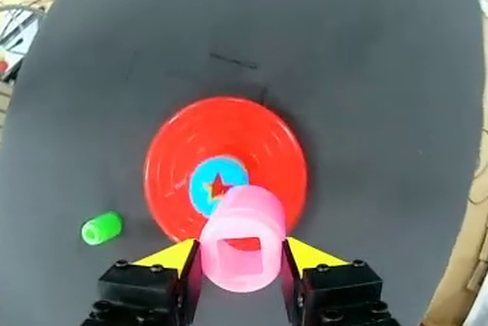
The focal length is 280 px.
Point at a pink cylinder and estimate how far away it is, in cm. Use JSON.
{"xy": [249, 212], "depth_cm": 11.2}
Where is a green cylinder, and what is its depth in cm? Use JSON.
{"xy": [102, 228], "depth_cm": 24.7}
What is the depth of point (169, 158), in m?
0.277
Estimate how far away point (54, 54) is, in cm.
30.2
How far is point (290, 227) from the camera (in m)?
0.277
